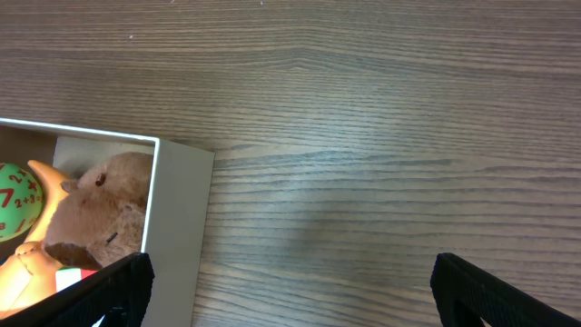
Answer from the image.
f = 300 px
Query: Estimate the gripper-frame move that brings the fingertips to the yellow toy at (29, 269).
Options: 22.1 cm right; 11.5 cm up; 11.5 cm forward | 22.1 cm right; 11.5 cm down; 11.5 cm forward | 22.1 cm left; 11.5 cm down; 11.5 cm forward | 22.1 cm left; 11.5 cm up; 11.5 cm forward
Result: 22.1 cm left; 11.5 cm down; 11.5 cm forward
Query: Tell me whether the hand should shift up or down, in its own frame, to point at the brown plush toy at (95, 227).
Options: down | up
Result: down
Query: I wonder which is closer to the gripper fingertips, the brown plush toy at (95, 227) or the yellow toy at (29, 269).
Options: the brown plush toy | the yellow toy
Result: the brown plush toy
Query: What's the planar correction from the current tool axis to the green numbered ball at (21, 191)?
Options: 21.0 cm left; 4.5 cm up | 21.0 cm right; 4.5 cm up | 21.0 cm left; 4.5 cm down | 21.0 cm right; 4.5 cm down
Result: 21.0 cm left; 4.5 cm down
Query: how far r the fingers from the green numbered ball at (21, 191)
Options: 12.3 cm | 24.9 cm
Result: 24.9 cm
